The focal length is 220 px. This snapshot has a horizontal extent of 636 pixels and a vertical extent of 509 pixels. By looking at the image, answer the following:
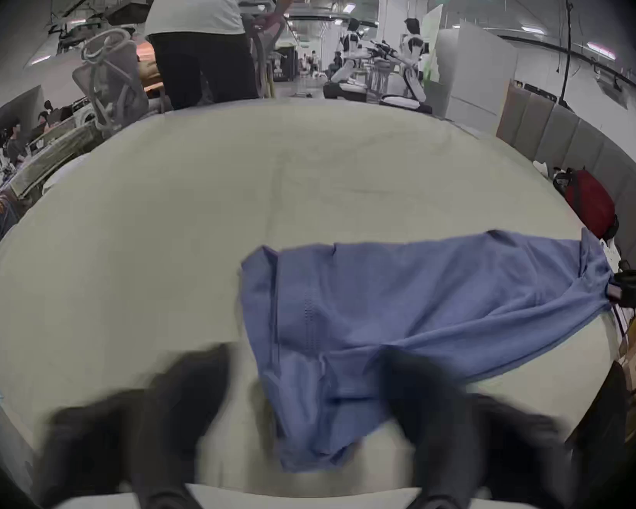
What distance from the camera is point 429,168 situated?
358 millimetres

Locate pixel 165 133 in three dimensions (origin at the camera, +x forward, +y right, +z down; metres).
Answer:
(0.482, -0.448, -0.359)

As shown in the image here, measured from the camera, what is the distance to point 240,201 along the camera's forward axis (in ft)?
0.805

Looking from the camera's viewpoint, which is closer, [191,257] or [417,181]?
[191,257]

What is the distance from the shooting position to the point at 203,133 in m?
0.446

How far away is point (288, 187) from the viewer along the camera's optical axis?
270 millimetres

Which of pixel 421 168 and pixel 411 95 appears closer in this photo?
pixel 421 168

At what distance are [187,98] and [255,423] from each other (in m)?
1.427

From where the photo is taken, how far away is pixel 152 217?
21.9 centimetres

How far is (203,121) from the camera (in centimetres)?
54.0

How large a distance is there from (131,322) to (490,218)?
0.455 m

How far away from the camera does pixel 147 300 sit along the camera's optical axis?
0.148 metres

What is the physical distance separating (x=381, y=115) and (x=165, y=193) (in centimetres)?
71.0

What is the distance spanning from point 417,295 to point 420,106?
3125 mm

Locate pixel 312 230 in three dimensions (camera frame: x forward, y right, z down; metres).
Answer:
(0.218, -0.005, -0.023)

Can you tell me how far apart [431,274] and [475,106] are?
3.581 metres

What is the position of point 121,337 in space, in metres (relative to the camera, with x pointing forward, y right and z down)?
(0.122, -0.157, 0.069)

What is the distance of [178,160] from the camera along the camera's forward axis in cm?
33.3

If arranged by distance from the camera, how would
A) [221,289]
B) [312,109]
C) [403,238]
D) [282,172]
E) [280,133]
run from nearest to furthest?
[221,289], [403,238], [282,172], [280,133], [312,109]

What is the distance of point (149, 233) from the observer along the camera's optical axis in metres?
0.201

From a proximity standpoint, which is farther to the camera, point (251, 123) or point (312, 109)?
point (312, 109)

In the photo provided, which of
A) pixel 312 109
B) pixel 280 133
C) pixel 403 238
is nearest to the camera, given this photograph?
pixel 403 238

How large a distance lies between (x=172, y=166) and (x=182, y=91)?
1.043 m
